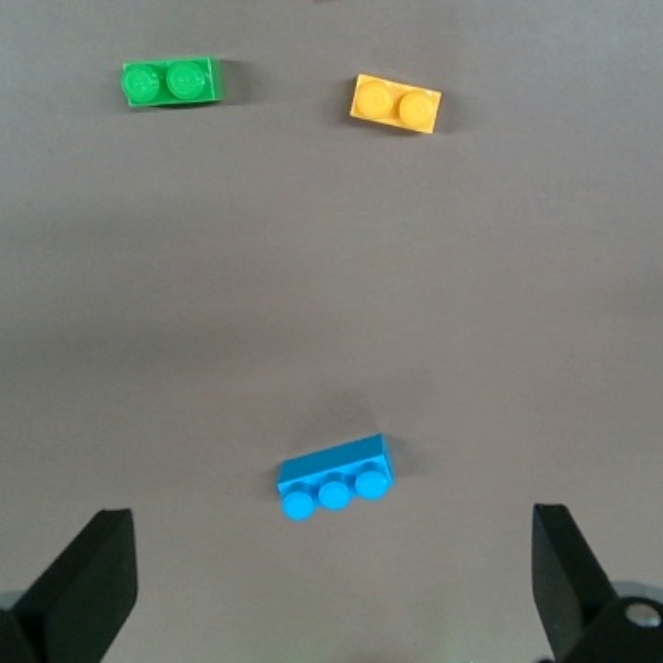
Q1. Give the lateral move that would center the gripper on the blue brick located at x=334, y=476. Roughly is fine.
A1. left by 0.03 m

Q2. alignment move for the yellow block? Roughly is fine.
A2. right by 0.02 m and up by 0.15 m

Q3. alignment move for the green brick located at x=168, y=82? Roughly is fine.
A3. left by 0.14 m and up by 0.16 m

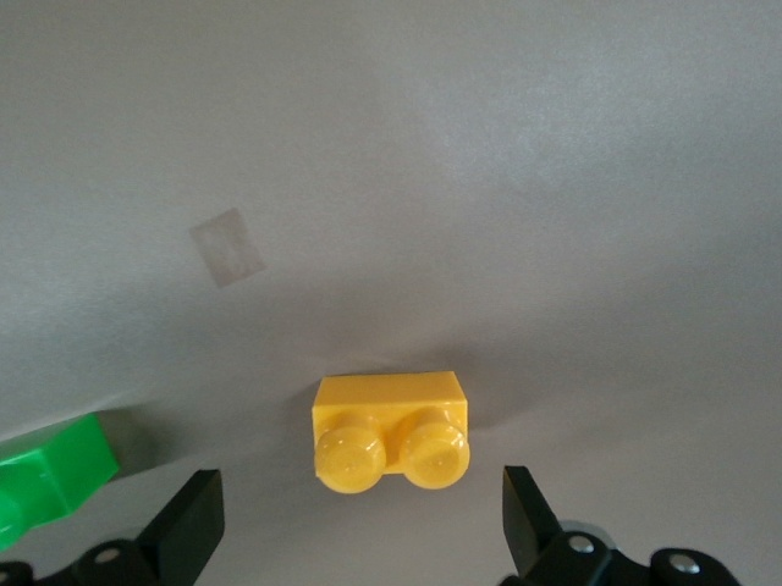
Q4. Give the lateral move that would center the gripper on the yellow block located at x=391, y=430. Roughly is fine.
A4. right by 0.01 m

